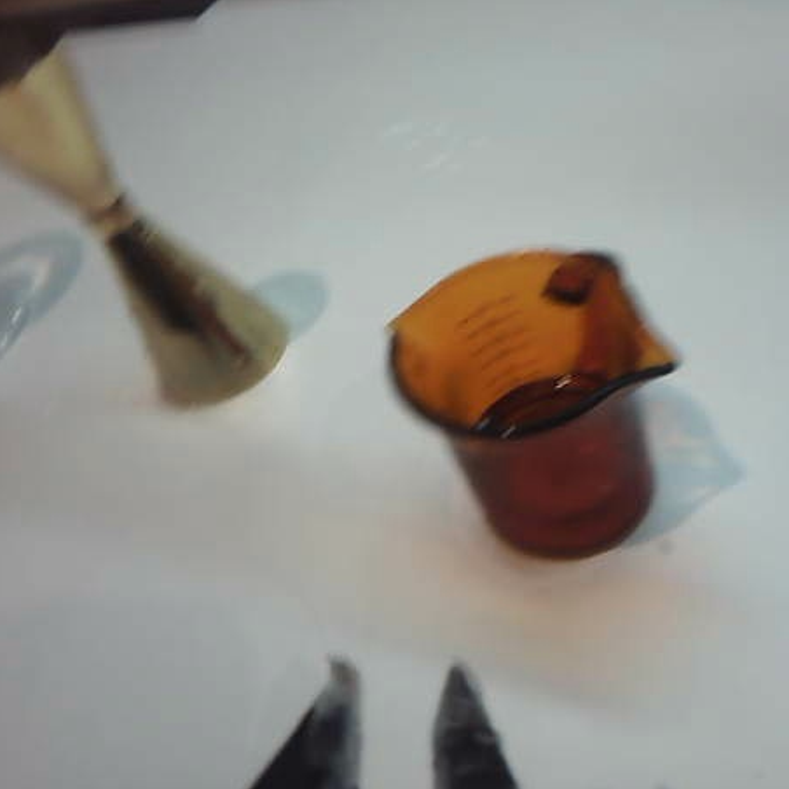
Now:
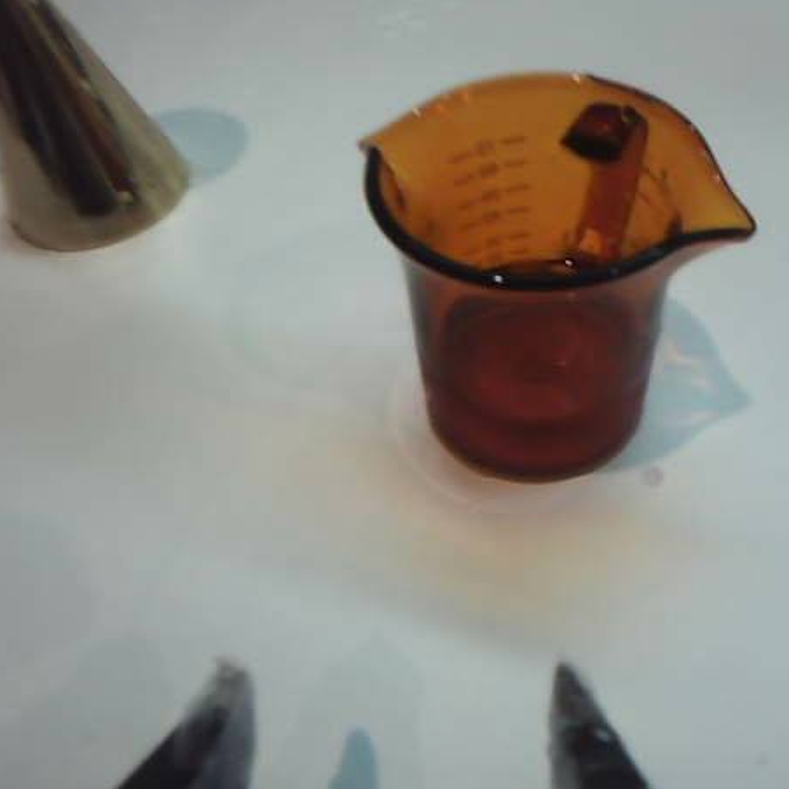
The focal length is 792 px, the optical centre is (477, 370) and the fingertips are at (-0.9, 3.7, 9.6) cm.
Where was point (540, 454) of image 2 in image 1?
[570, 539]
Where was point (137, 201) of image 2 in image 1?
[251, 359]
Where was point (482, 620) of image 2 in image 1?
[534, 674]
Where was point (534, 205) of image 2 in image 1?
[535, 340]
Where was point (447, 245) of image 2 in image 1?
[471, 384]
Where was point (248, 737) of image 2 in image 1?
[360, 735]
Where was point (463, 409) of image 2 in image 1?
[504, 511]
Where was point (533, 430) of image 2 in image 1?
[557, 522]
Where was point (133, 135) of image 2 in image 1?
[239, 312]
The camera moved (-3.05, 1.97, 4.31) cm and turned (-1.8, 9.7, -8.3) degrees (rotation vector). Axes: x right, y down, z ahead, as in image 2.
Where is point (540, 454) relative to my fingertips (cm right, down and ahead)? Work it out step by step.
In image 1: (570, 539)
Lens distortion: small
Without the rotation = (570, 539) rotated by (1.8, -9.7, 8.3) degrees = (412, 515)
Parallax in x = 412 − 540 = -128 px
Pixels from centre = 412 − 477 = -65 px
Depth = (focal length × move right − pixels from centre × move ahead) ÷ parallax = (792 × (-3.05) − (-65) × 4.31) ÷ (-128) = (-2415.6 − (-280.15)) ÷ (-128) = -2135.45 ÷ (-128) = 16.7 cm
Right of the camera = (x − centre x) × depth ÷ focal length = (540 − 477) × 16.7 ÷ 792 = 1.3 cm
Down from the camera = (y − centre y) × depth ÷ focal length = (454 − 370) × 16.7 ÷ 792 = 1.8 cm
From the fingertips = (right, down, depth) − fingertips = (1.3, 1.8, 16.7) − (-0.9, 3.7, 9.6) = (2.2, -1.9, 7.1) cm
Between the fingers? no
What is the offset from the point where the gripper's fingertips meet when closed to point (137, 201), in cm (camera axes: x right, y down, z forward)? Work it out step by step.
In image 1: (251, 359)
Lens distortion: small
Without the rotation = (251, 359) rotated by (1.8, -9.7, 8.3) degrees = (103, 288)
Parallax in y = 288 − 201 = 87 px
Pixels from centre = 288 − 370 = -82 px
Depth = (focal length × move down − pixels from centre × move ahead) ÷ parallax = (792 × 1.97 − (-82) × 4.31) ÷ 87 = (1560.24 − (-353.42)) ÷ 87 = 1913.66 ÷ 87 = 22.0 cm
Right of the camera = (x − centre x) × depth ÷ focal length = (137 − 477) × 22.0 ÷ 792 = -9.4 cm
Down from the camera = (y − centre y) × depth ÷ focal length = (201 − 370) × 22.0 ÷ 792 = -4.7 cm
From the fingertips = (right, down, depth) − fingertips = (-9.4, -4.7, 22.0) − (-0.9, 3.7, 9.6) = (-8.5, -8.4, 12.4) cm
Between the fingers? no
